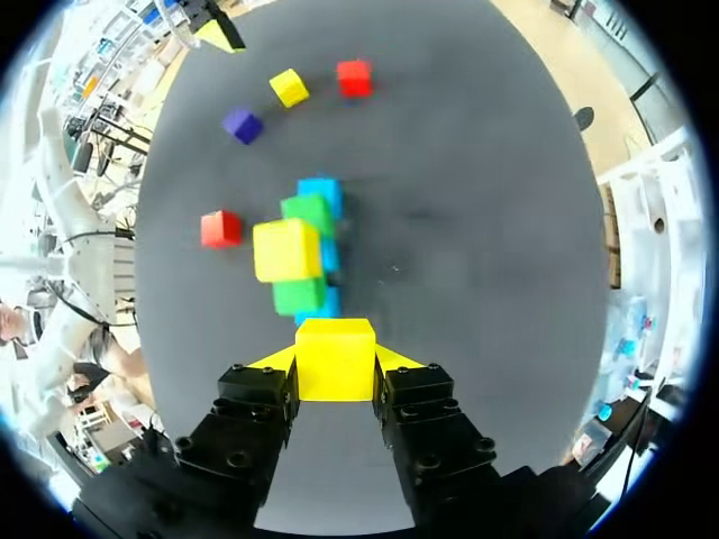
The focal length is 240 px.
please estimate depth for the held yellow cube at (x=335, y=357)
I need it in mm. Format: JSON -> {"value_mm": 84}
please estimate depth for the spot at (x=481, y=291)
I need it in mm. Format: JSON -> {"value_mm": 184}
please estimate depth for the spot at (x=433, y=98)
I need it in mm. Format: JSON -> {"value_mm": 198}
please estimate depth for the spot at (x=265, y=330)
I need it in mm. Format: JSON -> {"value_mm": 221}
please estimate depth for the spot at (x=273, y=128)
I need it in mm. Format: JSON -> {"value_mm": 231}
